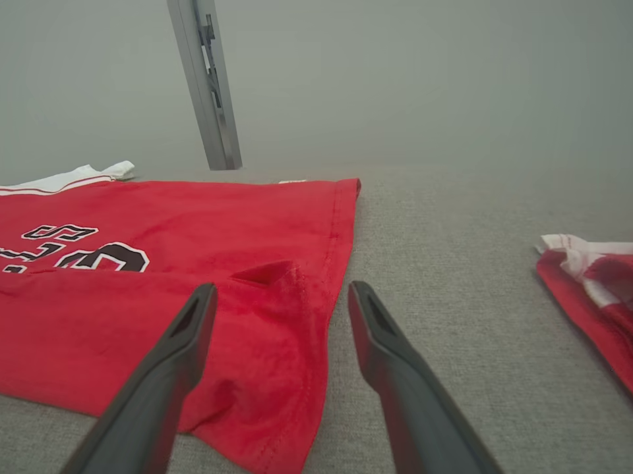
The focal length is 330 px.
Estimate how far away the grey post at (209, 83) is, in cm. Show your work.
Physical size ≈ 7.6 cm
Edges: (188, 87), (227, 80)
Size in the image = √((227 − 188)² + (87 − 80)²) = 40 px
Depth = focal length × physical size / size in the image = 330 × 7.6 / 40 = 62.7 cm
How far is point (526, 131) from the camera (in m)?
0.557
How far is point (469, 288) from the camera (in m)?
0.197
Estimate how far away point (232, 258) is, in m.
0.226
